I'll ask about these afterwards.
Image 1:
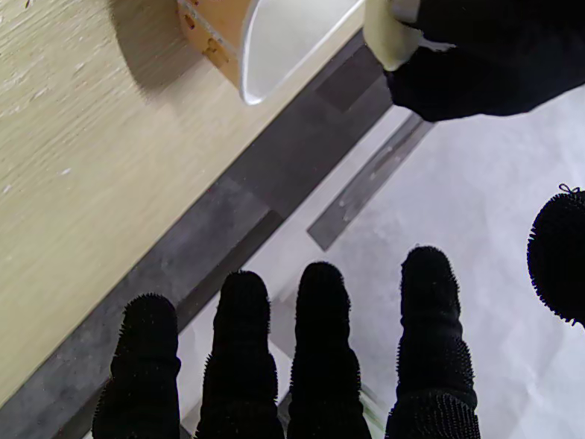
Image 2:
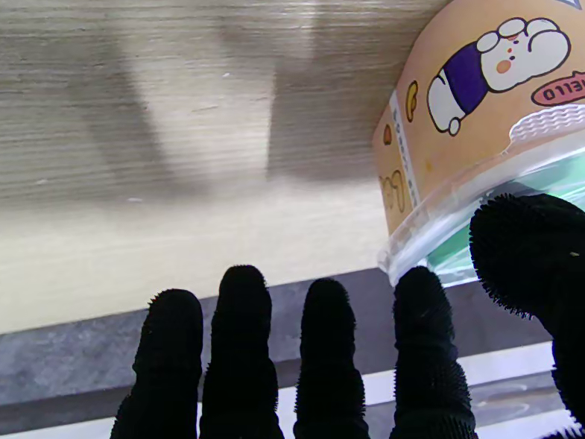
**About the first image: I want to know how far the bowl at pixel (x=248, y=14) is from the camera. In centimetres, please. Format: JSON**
{"answer_cm": 19}

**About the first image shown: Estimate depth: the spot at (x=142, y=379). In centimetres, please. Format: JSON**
{"answer_cm": 10}

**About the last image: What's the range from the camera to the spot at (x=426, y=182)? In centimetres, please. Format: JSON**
{"answer_cm": 11}

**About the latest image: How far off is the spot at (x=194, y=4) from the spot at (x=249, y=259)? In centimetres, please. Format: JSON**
{"answer_cm": 22}

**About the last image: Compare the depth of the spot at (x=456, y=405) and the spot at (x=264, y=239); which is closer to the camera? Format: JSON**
{"answer": "spot at (x=456, y=405)"}

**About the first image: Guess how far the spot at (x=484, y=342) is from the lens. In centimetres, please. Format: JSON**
{"answer_cm": 46}

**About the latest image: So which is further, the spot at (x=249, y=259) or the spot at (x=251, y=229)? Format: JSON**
{"answer": "spot at (x=249, y=259)"}

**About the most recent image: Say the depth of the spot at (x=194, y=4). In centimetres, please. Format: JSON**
{"answer_cm": 10}

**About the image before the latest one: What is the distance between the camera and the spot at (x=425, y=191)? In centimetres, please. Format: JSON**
{"answer_cm": 53}

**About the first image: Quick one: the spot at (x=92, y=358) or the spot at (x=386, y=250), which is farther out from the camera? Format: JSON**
{"answer": "spot at (x=386, y=250)"}

